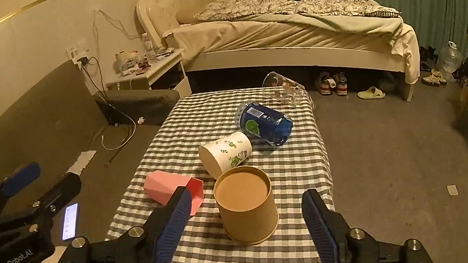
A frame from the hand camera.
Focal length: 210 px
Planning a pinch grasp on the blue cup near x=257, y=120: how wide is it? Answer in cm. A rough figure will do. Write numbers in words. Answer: Six centimetres.
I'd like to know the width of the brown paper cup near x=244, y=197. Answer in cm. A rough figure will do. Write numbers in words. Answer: Seven centimetres.
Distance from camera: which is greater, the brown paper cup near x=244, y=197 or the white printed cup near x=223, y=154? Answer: The white printed cup.
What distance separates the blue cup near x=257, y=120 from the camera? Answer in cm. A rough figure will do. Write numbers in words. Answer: Forty-two centimetres.
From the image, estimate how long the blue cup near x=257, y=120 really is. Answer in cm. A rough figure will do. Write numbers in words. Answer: Twelve centimetres.
